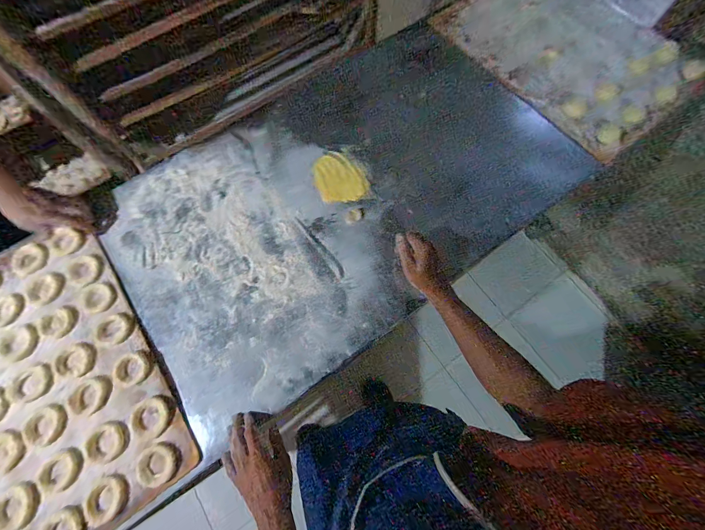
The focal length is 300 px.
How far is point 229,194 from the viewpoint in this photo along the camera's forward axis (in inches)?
26.97

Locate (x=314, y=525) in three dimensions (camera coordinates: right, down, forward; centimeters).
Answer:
(-5.6, 38.2, 43.8)

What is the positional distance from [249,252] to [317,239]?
14.7 cm

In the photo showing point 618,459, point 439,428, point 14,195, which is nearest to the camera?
point 618,459

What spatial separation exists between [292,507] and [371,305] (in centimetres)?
34.4

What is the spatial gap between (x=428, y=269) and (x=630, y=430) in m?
0.335

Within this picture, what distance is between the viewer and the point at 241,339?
58.7 cm

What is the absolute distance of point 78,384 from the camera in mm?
550

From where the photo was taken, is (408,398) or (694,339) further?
(408,398)

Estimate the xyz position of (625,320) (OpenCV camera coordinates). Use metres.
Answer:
(0.314, 0.064, 0.343)

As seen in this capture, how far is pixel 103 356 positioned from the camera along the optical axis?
56.6cm

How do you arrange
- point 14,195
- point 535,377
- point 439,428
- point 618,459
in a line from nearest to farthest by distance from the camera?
point 618,459
point 535,377
point 439,428
point 14,195

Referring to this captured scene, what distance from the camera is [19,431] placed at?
528mm

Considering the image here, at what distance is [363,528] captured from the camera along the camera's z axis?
1.424ft

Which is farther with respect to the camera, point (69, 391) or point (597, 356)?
point (69, 391)

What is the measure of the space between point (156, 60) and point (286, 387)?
2.881ft

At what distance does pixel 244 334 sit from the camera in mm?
591

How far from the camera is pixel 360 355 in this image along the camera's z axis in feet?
1.883

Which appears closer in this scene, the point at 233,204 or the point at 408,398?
the point at 408,398

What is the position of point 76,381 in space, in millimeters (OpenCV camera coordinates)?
(-508, 215, 551)

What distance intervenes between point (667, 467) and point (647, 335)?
6.17 inches

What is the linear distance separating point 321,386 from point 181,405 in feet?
0.849

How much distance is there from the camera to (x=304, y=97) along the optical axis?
69.8cm
